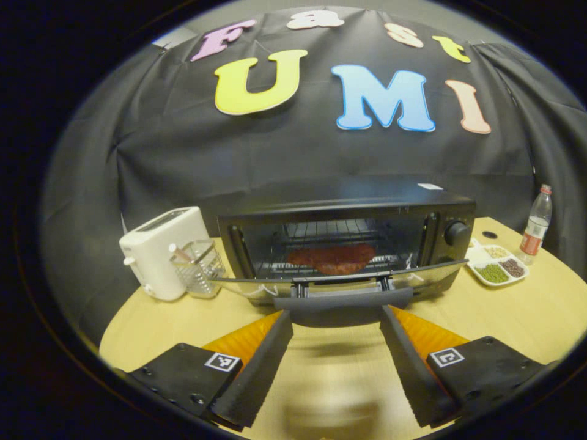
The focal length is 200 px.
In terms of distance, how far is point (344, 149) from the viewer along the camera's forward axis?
1.909ft

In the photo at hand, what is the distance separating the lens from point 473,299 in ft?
0.708

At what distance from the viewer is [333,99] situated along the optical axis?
1.739 ft

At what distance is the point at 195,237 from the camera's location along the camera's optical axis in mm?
484

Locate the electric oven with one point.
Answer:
(347, 244)

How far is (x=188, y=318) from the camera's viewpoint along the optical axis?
0.320 meters

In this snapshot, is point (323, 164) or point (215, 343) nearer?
point (215, 343)

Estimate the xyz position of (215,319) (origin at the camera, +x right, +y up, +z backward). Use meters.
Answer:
(-0.165, -0.217, -0.320)

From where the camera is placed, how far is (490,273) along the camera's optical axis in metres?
0.236

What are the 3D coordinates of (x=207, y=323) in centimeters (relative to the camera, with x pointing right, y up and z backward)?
(-18.1, -22.5, -30.9)

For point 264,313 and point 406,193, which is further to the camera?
point 264,313

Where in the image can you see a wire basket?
(196, 276)

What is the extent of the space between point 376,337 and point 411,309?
8.7 centimetres

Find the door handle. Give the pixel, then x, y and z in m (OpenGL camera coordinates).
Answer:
[343, 300], at (0.039, -0.077, -0.146)

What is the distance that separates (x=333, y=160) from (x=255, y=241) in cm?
41.8

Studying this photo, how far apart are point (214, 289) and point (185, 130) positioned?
2.115ft

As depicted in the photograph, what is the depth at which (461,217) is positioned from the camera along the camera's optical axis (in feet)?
0.671

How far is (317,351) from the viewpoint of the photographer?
225 millimetres

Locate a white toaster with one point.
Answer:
(161, 252)

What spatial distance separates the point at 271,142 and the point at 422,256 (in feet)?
1.873

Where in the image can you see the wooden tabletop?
[525, 311]

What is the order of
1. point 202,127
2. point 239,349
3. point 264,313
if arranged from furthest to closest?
1. point 202,127
2. point 264,313
3. point 239,349

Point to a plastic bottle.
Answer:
(536, 221)
